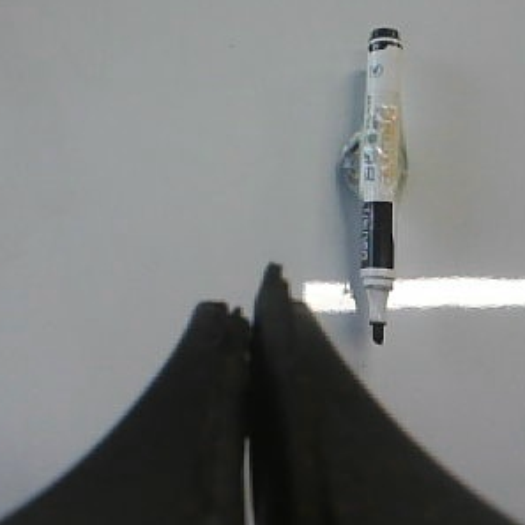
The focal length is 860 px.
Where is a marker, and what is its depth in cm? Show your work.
Location: (382, 133)
Endpoints: (380, 29), (380, 343)
Apparent size = 343 - 29 = 314 px
Physical size ~ 13.5 cm
Depth = focal length * physical size / apparent size = 860 * 13.5 / 314 = 37.0 cm
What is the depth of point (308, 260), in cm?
37.8
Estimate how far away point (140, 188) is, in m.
0.38
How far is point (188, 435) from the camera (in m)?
0.09
